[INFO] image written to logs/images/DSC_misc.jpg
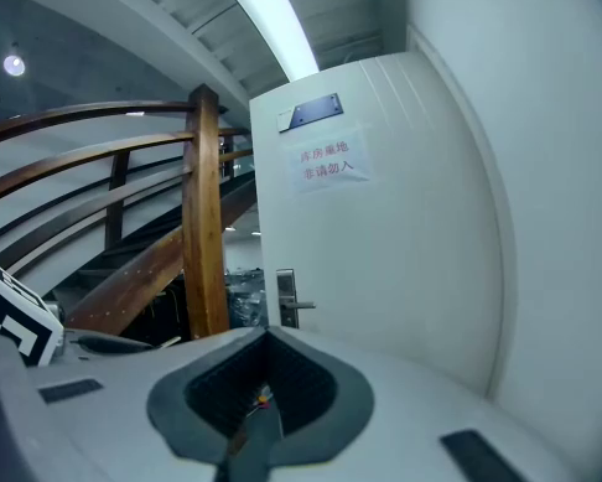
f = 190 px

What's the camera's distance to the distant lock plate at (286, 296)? 69.1 cm
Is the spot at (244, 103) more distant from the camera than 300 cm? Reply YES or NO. NO
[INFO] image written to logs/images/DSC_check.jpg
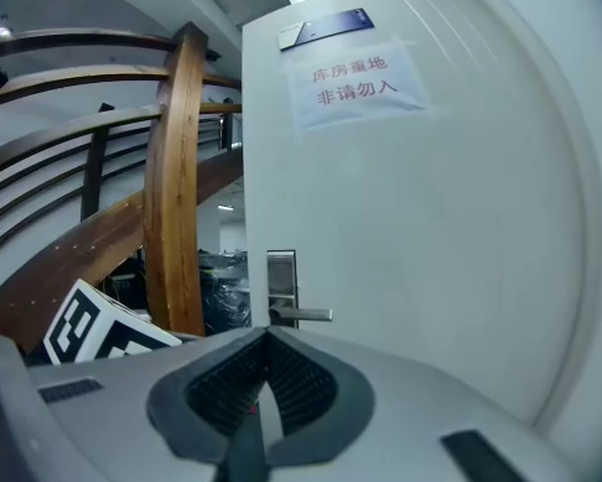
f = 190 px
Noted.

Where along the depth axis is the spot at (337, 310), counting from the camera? 38.9 cm
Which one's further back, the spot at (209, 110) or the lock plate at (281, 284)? the spot at (209, 110)
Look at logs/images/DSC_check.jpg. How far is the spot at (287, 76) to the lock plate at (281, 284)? 53.1 cm
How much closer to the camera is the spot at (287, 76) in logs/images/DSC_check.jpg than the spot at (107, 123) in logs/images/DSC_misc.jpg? 65.2 cm
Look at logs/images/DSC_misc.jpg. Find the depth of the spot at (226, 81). 91.2 cm
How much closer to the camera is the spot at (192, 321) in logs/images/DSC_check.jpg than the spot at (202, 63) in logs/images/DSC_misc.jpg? 12.7 cm
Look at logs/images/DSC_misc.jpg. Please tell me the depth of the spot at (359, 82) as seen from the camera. 61.4 cm
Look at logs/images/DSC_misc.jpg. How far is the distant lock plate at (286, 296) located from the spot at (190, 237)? 53.5 cm
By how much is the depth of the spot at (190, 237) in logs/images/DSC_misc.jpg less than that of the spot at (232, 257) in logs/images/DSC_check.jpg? 34.4 cm
